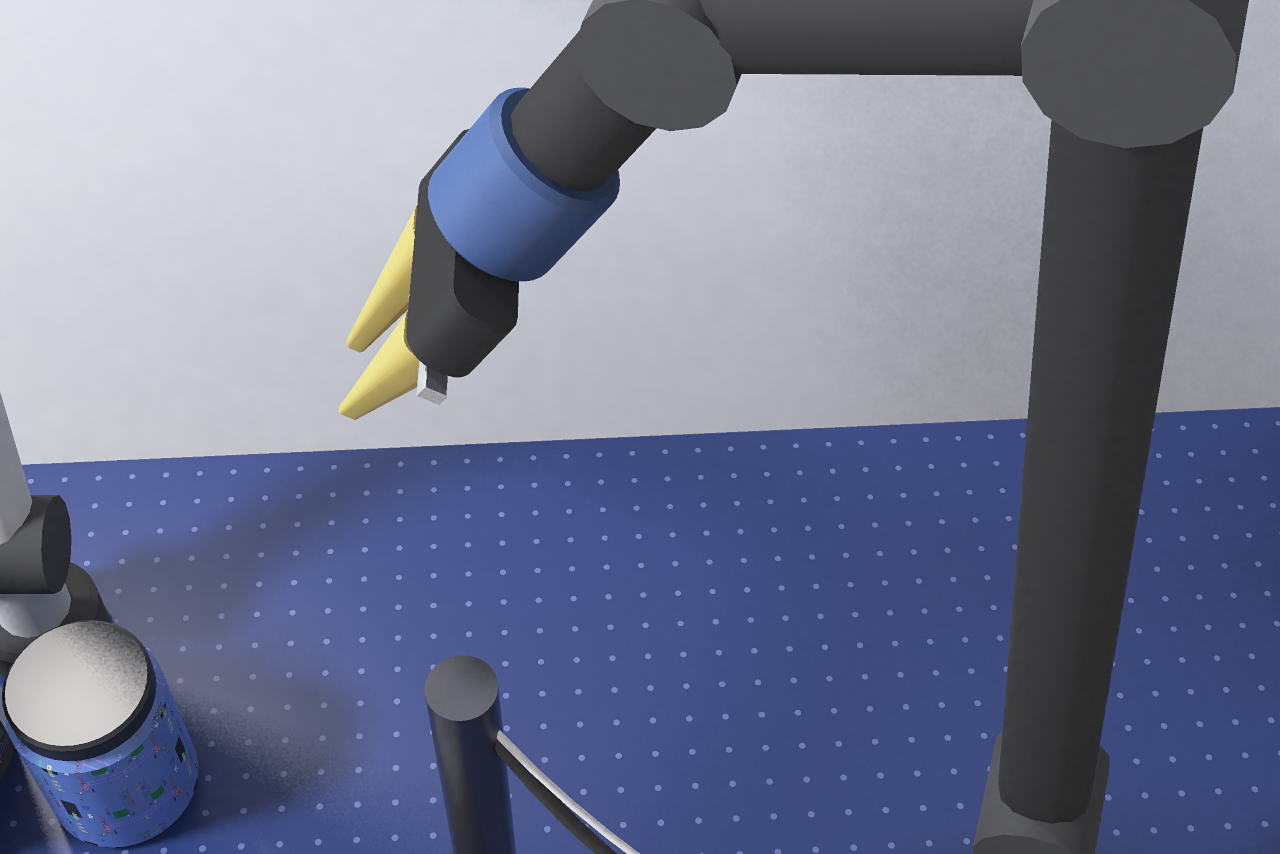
Query: I'd like the distance from the camera to the jar located at 100,733. I need it in feet.
Result: 2.9 ft
Query: Give the 3D distance separating the jar located at 100,733 and the point at 420,565. I need it in feet.
Result: 0.8 ft
Query: The point at 689,135: less than 7.2 ft from camera? Answer yes or no.
Result: Yes
